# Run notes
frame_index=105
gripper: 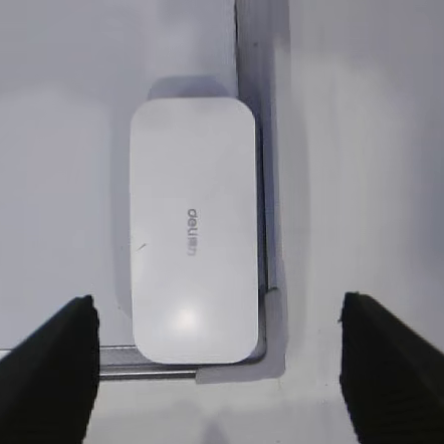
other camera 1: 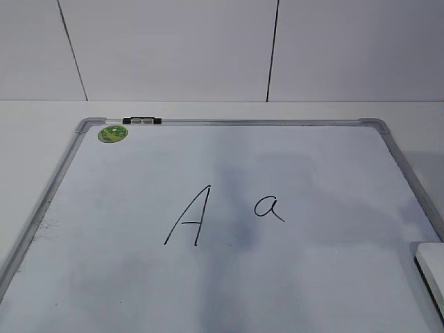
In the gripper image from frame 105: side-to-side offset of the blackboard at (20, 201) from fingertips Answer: Left by 10.5cm
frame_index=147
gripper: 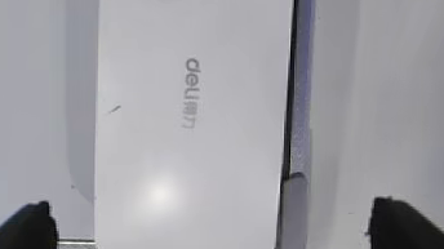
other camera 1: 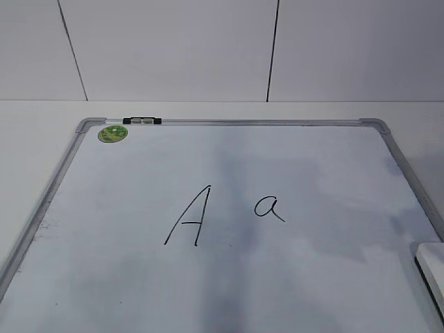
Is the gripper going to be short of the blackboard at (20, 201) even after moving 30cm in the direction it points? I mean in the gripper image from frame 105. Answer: Nope
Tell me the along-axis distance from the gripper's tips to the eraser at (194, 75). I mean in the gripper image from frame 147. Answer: 8.6cm
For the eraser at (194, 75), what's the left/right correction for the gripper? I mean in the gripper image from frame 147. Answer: Left by 0.4cm
